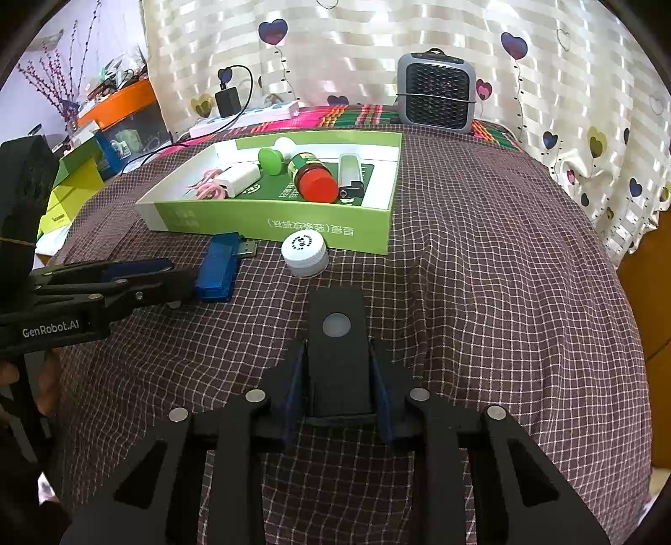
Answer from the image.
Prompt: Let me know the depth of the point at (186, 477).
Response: It's about 4.5 centimetres away.

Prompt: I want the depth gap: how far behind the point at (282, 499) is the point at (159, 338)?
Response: About 5.8 centimetres.

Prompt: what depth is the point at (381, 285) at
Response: Its depth is about 14.9 centimetres.

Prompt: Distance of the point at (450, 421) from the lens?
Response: I'd estimate 6.2 centimetres.

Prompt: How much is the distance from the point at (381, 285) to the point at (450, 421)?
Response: Looks like 9.6 centimetres.

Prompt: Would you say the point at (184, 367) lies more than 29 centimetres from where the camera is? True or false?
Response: False.

